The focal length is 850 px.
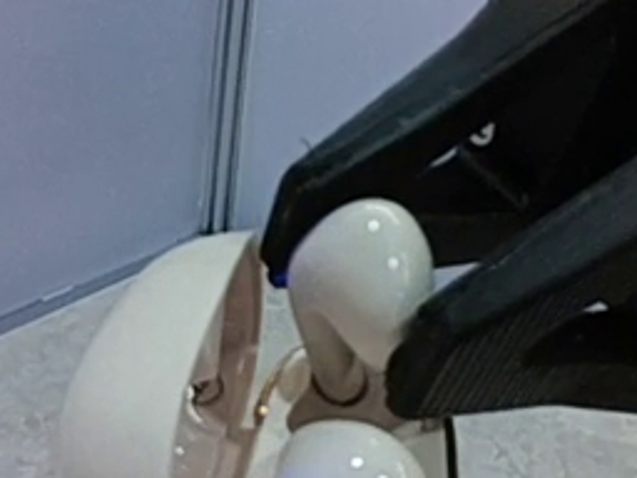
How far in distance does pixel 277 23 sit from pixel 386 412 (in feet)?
3.140

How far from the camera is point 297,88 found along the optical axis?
1012 millimetres

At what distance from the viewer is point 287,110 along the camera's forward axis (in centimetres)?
103.0

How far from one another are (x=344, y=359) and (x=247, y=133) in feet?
3.265

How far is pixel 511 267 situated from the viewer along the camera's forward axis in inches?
3.31

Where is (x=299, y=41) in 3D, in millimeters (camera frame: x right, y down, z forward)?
(-23, -236, 992)

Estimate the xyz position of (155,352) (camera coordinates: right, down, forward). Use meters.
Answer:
(-0.016, 0.011, 0.082)

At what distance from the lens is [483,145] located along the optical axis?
141 mm

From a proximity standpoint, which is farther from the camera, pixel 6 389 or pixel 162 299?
pixel 6 389

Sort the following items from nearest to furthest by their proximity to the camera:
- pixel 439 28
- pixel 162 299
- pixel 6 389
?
pixel 162 299
pixel 6 389
pixel 439 28

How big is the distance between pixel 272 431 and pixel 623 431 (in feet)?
2.413

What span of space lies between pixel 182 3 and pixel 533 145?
2.807ft

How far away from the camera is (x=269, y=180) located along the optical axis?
1075mm

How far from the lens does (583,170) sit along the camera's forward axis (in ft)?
0.462

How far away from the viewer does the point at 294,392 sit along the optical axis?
0.298ft

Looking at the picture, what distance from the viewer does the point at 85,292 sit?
884 millimetres

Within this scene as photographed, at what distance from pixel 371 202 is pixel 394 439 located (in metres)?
0.025

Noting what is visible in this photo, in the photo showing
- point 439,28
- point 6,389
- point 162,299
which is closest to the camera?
point 162,299

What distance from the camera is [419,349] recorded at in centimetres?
8.3

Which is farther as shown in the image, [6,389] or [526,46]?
[6,389]

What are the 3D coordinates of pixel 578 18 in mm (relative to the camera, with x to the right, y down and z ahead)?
(35, -29, 107)

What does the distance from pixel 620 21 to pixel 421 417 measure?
6.7 cm
